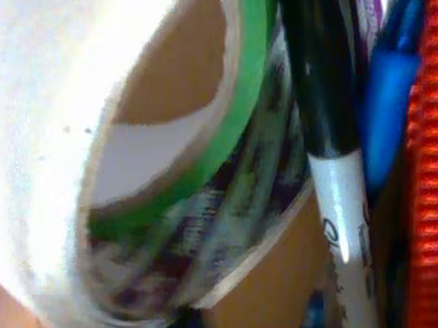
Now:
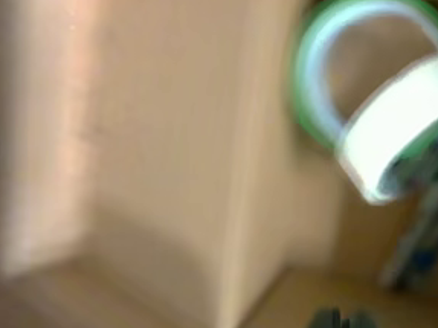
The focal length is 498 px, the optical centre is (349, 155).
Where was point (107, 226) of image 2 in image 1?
out of view
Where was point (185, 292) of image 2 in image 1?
out of view
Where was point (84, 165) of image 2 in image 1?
out of view
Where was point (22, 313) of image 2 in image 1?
out of view
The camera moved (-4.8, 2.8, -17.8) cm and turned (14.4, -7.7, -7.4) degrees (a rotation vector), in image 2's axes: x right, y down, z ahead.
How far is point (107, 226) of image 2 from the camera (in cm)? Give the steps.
Same point in image 1: out of view, so can't triangulate
Depth by eye ≈ 29.8 cm
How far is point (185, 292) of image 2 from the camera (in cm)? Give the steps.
Same point in image 1: out of view, so can't triangulate
Depth by eye ≈ 26.4 cm
